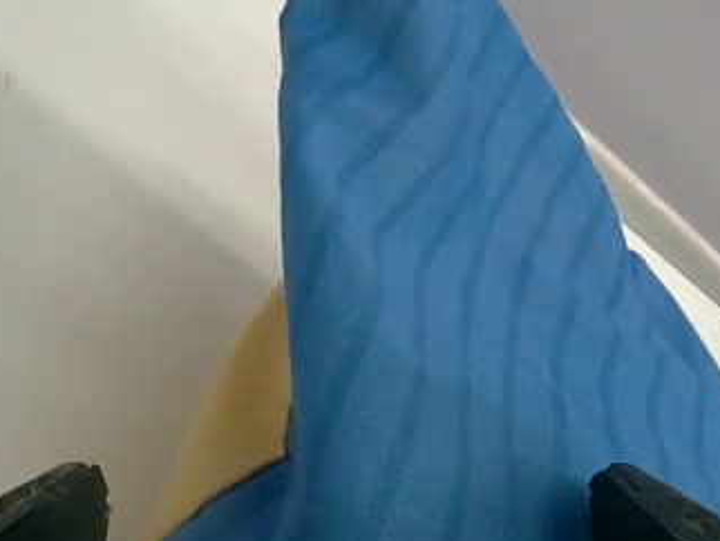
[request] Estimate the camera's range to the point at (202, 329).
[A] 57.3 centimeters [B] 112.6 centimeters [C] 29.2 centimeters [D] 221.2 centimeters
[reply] [C] 29.2 centimeters
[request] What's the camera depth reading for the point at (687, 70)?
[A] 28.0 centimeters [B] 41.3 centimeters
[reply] [B] 41.3 centimeters
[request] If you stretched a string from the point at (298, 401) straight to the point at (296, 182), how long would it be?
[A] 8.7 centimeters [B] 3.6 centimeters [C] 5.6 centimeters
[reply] [B] 3.6 centimeters
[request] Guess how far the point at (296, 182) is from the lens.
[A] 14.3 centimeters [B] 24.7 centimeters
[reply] [A] 14.3 centimeters
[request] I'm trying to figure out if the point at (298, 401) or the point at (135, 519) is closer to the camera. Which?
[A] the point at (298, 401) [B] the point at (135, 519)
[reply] [A] the point at (298, 401)
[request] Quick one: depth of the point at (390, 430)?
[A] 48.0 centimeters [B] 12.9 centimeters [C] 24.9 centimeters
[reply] [B] 12.9 centimeters
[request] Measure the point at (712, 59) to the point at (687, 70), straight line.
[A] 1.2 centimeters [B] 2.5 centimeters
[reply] [A] 1.2 centimeters
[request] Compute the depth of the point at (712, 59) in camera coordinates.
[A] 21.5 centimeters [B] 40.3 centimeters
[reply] [B] 40.3 centimeters
